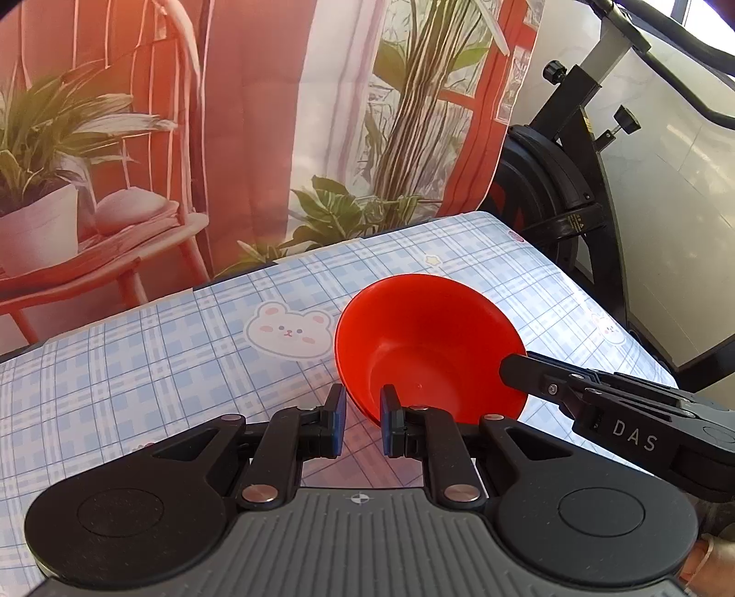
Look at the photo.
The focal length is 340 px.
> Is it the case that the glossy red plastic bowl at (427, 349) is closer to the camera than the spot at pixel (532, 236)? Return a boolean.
True
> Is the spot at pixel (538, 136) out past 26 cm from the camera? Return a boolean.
True
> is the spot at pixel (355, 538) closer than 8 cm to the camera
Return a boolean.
True
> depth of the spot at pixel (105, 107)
20.7 cm
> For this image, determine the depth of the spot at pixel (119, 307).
36.7 cm
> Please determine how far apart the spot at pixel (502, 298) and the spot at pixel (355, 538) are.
30.7 cm
